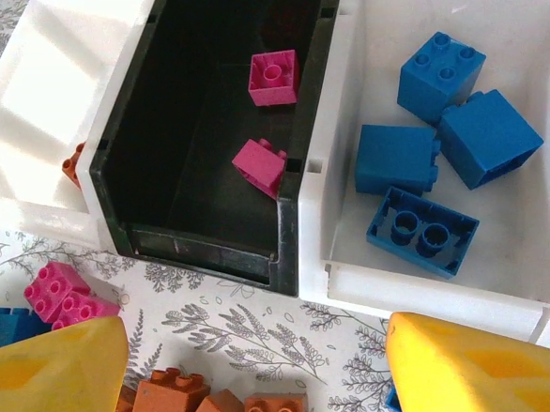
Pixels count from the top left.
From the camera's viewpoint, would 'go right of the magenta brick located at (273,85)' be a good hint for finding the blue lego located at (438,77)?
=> Yes.
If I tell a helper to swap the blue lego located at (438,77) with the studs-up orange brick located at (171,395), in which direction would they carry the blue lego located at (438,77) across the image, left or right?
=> Left.
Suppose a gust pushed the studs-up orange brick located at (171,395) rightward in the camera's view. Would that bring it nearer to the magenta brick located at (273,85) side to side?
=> Yes.
